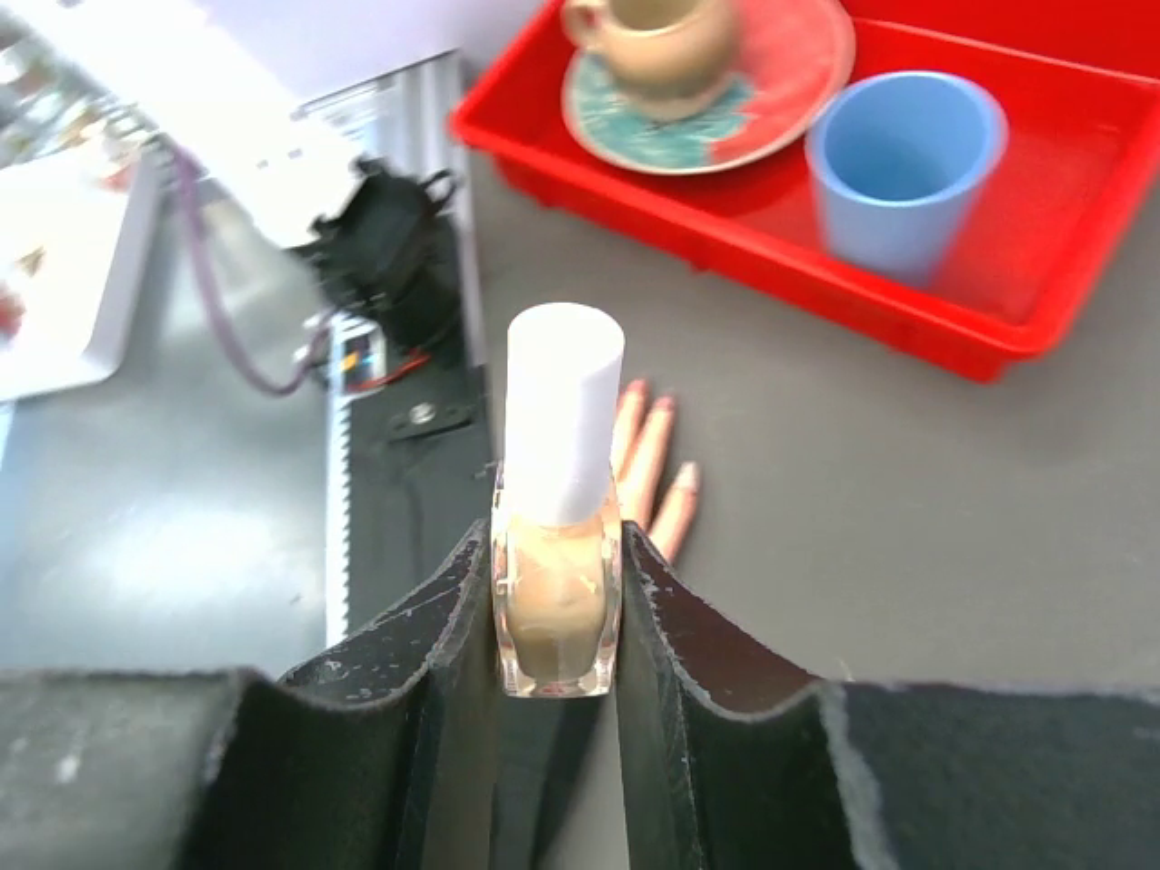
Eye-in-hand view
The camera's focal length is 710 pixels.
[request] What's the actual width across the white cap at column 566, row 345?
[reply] 1.5 centimeters
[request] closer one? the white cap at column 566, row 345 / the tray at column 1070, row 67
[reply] the white cap
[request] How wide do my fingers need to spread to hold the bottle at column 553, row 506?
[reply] 2.0 centimeters
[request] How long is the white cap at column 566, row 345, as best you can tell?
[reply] 3.3 centimeters
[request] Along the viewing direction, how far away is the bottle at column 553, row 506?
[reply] 10.4 centimeters
